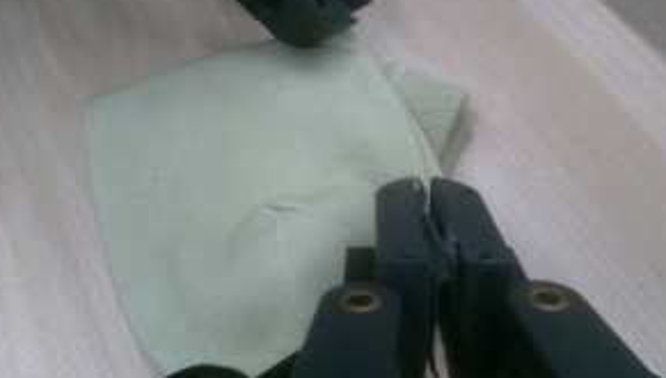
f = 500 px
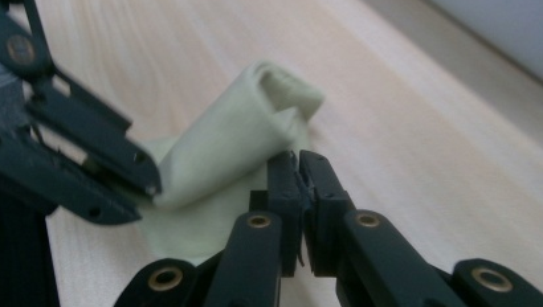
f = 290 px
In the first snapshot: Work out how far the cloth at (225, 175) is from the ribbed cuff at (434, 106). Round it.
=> 6 centimeters.
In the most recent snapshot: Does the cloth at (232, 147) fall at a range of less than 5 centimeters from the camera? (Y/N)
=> N.
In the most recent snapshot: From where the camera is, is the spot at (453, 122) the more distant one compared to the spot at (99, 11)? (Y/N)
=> N.
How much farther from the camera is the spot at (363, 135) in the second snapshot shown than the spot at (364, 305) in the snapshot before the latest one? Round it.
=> 8 centimeters.
